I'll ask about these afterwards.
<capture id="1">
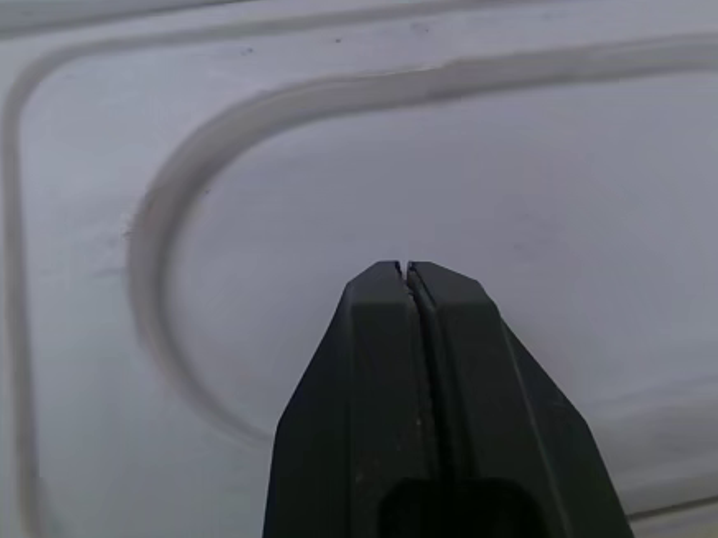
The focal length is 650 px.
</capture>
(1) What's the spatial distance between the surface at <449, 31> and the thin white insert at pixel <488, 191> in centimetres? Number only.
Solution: 2.9
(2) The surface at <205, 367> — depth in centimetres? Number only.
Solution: 9.9
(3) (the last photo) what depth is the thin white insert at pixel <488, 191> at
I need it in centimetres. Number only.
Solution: 11.2
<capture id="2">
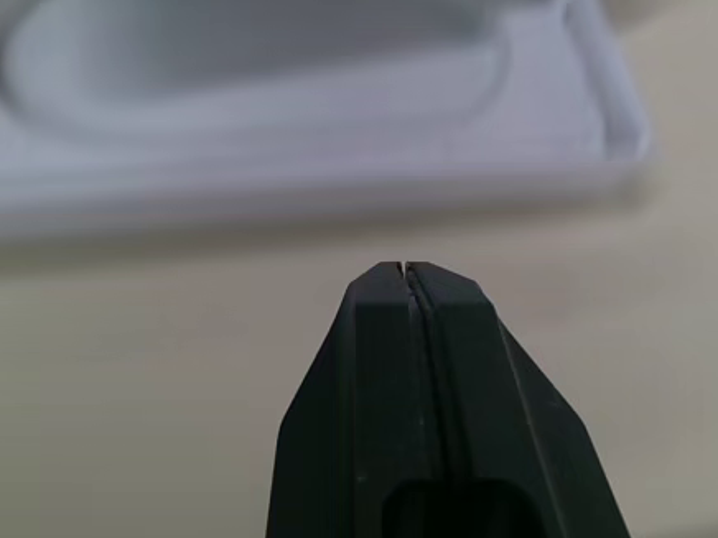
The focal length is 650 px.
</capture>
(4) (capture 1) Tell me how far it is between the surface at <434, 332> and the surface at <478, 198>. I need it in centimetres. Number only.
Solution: 4.5
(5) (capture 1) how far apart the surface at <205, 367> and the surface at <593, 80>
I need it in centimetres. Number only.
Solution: 8.6
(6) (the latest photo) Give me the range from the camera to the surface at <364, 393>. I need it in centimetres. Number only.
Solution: 6.5
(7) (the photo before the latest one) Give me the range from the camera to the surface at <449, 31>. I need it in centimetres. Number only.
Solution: 11.4
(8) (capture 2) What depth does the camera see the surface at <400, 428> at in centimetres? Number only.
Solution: 6.2
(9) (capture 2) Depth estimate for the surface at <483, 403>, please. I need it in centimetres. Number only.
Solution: 6.4
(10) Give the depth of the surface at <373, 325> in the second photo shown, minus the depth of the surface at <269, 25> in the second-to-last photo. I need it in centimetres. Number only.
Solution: -3.5
